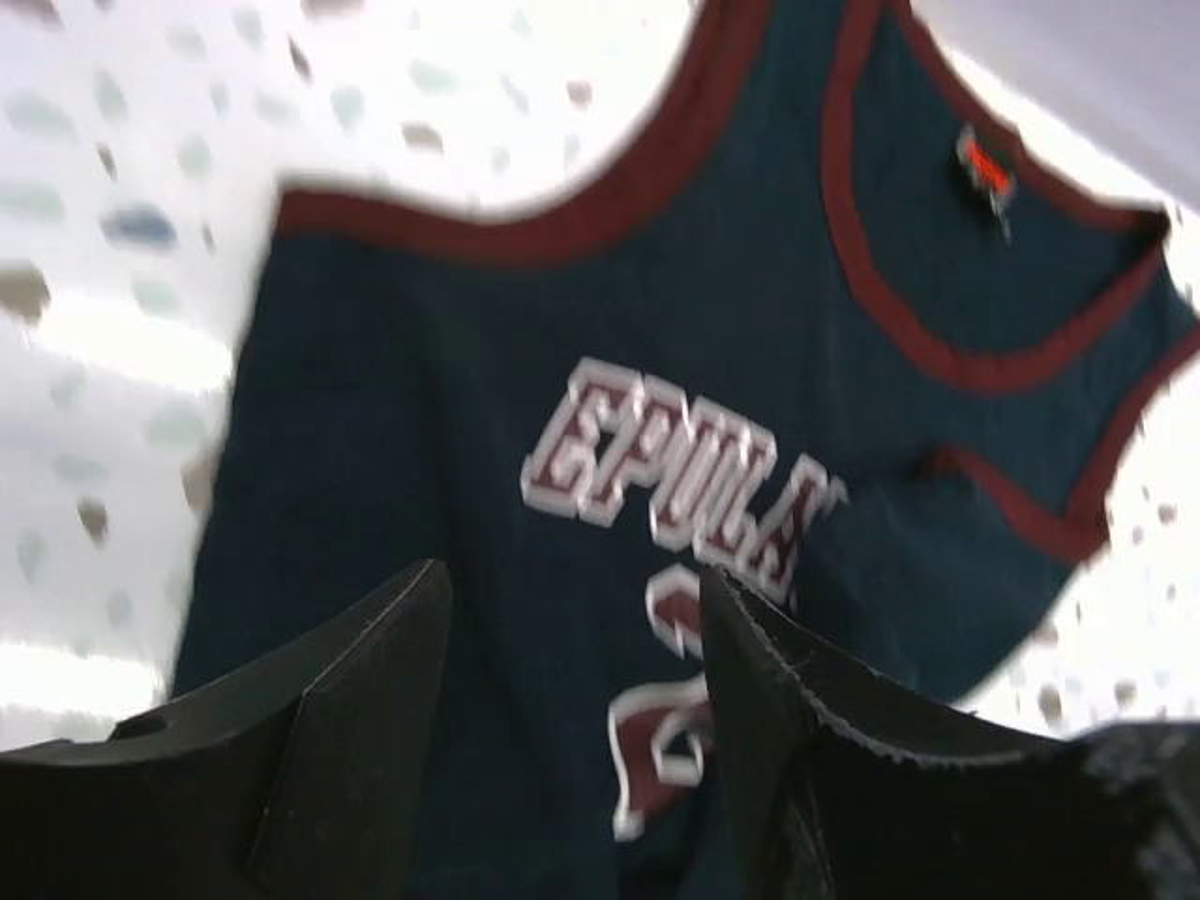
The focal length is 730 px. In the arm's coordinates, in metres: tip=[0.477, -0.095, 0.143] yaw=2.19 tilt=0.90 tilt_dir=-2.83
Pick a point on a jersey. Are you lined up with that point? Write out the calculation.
Jersey: at (469, 375)
Where the gripper would land, going straight down: (460, 523)
Offset right in the picture ≈ 0.003 m
Offset up in the picture ≈ 0.054 m
Picture right, in the arm's axes = (cos(yaw), sin(yaw)) = (cos(2.19), sin(2.19)) = (-0.580, 0.814)
Picture up, in the arm's axes = (-sin(yaw), cos(yaw)) = (-0.814, -0.580)
Move = offset right * picture right + offset up * picture up = 0.003 * (-0.580, 0.814) + 0.054 * (-0.814, -0.580) = (-0.046, -0.029) m
Target = tip + move = (0.477, -0.095) + (-0.046, -0.029) = (0.431, -0.124) m
Distance to move = sqrt((-0.046)^2 + (-0.029)^2) = 0.054 m
Lined up (within 0.02 m)? 0.054 >= 0.02, so no
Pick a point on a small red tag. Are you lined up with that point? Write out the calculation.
Small red tag: at (989, 165)
Where the gripper would land, going straight down: (460, 523)
Offset right in the picture ≈ 0.258 m
Offset up in the picture ≈ 0.170 m
Picture right, in the arm's axes = (cos(yaw), sin(yaw)) = (cos(2.19), sin(2.19)) = (-0.580, 0.814)
Picture up, in the arm's axes = (-sin(yaw), cos(yaw)) = (-0.814, -0.580)
Move = offset right * picture right + offset up * picture up = 0.258 * (-0.580, 0.814) + 0.170 * (-0.814, -0.580) = (-0.288, 0.111) m
Target = tip + move = (0.477, -0.095) + (-0.288, 0.111) = (0.189, 0.016) m
Distance to move = sqrt((-0.288)^2 + 0.111^2) = 0.309 m
Lined up (within 0.02 m)? 0.309 >= 0.02, so no
